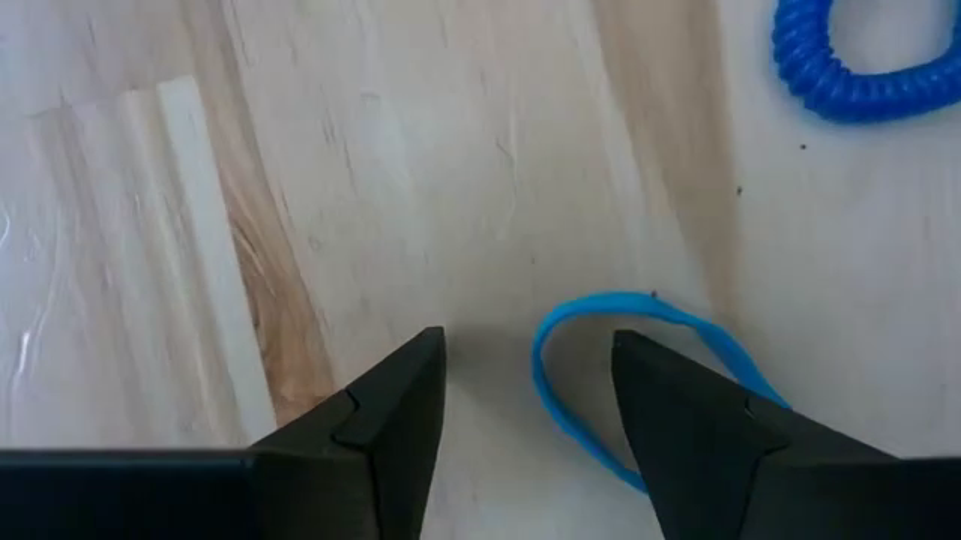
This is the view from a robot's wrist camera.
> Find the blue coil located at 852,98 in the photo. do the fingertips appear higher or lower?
lower
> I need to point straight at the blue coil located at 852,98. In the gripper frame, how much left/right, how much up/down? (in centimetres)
6.9 cm right, 5.6 cm up
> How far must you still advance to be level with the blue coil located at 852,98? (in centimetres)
~1.3 cm
